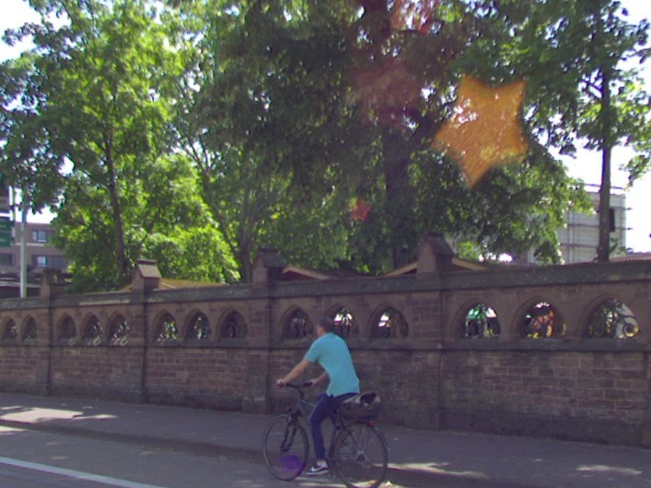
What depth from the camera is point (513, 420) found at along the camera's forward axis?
11264 millimetres

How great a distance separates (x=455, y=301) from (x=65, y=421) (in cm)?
742

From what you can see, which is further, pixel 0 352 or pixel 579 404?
pixel 0 352

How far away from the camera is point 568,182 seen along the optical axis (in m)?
19.2

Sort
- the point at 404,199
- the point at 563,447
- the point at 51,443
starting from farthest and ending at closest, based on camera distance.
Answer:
the point at 404,199 → the point at 51,443 → the point at 563,447

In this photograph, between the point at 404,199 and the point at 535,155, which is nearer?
the point at 404,199

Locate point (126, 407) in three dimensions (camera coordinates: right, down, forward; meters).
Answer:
(-3.95, 3.17, 16.50)

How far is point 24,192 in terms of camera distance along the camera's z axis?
70.6 feet

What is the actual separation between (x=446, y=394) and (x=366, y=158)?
7.28m

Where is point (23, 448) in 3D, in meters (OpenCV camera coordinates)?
(-4.21, 2.77, 11.46)

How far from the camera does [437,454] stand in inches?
406

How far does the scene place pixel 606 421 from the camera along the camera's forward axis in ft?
34.1

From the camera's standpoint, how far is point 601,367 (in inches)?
417

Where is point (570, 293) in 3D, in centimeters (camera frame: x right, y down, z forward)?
(320, 64, 1101)

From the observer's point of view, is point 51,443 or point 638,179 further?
point 638,179

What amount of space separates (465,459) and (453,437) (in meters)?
1.76

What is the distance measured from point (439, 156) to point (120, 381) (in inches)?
345

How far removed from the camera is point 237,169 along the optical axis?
111 ft

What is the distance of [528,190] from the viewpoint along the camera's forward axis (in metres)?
19.1

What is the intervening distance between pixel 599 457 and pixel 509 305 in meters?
2.56

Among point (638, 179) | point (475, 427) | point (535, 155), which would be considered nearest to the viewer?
point (475, 427)

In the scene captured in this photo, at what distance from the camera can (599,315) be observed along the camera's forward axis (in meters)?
11.3

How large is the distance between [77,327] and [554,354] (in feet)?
36.6
